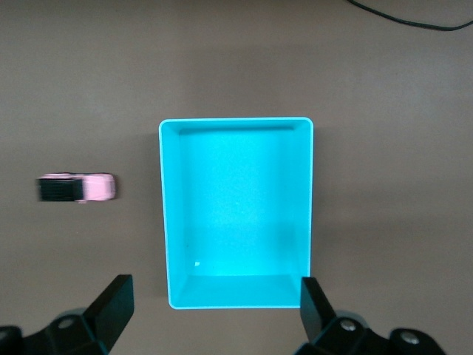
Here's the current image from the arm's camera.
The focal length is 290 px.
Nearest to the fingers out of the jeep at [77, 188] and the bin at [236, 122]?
The bin.
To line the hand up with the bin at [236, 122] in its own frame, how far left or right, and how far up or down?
1.1 cm to the right; 11.5 cm up.
